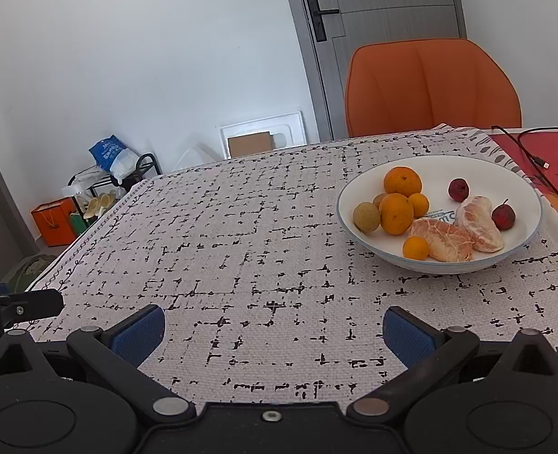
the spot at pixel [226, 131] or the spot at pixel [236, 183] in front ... the spot at pixel [236, 183]
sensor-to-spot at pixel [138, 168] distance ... 183.6 cm
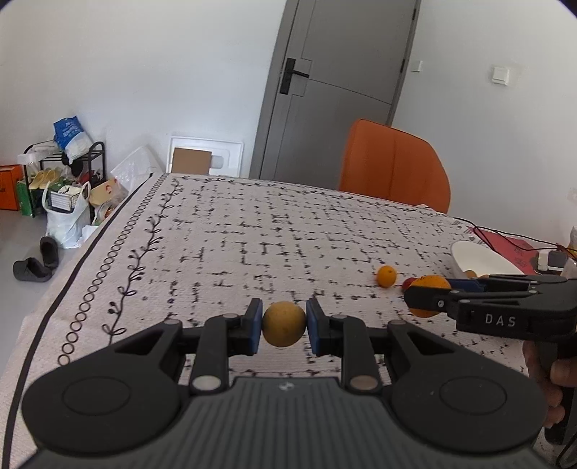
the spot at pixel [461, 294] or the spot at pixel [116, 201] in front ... the spot at pixel [461, 294]
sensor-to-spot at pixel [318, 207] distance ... 44.4 cm
